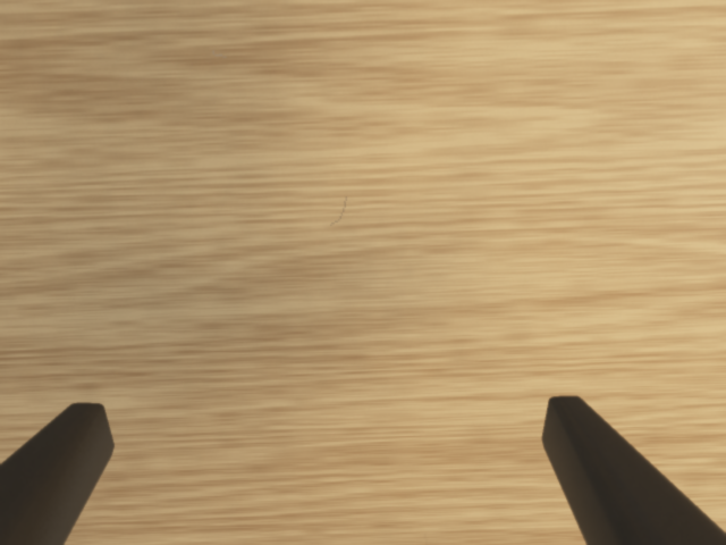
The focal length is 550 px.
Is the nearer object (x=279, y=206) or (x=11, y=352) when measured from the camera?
(x=279, y=206)

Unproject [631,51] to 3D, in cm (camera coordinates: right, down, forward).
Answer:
(9.8, -8.1, 20.2)

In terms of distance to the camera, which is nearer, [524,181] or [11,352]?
[524,181]

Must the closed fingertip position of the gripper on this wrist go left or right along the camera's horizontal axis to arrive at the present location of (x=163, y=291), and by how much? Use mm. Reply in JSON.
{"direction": "left", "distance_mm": 81}

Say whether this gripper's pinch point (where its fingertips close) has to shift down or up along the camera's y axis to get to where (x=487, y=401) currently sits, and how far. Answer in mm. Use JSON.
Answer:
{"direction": "down", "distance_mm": 37}

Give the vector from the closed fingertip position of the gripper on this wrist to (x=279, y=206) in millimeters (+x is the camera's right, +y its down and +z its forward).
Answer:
(-28, -53, 132)

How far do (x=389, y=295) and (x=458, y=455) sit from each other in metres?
0.101

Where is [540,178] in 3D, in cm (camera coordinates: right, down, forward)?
(7.2, -3.8, 22.3)

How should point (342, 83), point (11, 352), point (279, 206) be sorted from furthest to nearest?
point (11, 352), point (279, 206), point (342, 83)

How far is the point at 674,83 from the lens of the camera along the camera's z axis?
0.207 m

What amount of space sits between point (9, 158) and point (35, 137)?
0.57 inches

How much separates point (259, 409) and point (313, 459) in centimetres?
4.1

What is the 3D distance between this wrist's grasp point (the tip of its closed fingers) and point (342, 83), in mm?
148

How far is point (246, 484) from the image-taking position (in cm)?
29.2

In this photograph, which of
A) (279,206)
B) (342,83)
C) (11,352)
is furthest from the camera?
(11,352)

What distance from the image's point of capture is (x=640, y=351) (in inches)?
10.19

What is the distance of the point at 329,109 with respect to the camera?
21.0 cm

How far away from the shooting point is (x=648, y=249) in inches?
9.31

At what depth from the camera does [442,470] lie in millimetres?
290

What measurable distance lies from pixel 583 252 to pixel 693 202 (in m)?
0.047

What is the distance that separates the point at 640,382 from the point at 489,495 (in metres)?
0.099

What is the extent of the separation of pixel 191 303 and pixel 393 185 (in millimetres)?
103

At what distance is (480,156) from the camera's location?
218 mm

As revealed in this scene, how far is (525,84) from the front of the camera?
20.7cm

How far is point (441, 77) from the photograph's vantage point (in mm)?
206

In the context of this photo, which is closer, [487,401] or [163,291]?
[163,291]

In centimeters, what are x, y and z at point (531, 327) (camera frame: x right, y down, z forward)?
(7.7, 2.5, 25.3)
